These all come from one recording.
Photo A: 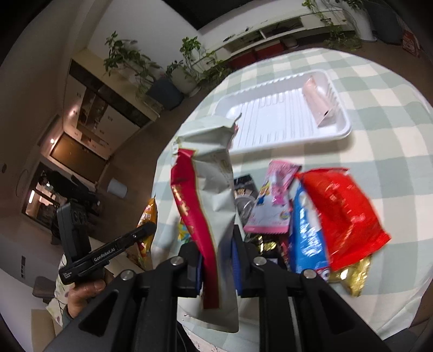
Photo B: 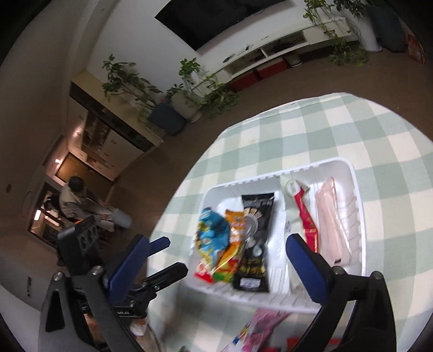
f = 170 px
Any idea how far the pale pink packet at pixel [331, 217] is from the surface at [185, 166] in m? 1.645
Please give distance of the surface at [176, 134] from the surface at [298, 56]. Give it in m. 2.074
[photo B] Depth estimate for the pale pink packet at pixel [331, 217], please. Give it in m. 0.167
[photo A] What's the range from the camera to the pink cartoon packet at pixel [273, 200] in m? 0.168
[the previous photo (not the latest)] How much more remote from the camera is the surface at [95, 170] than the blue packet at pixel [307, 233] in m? 3.652
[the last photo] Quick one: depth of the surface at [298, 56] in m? 1.287
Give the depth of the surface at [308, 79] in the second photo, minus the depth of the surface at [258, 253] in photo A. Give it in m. 1.045
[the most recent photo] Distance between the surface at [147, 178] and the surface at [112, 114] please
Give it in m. 1.397
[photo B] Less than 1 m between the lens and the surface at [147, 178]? no
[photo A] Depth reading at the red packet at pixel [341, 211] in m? 0.111
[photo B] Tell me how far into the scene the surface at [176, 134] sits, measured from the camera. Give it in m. 2.466
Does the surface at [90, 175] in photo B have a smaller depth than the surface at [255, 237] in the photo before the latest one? no
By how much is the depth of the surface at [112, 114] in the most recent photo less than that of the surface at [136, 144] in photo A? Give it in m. 0.456
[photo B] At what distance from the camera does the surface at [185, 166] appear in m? 1.722
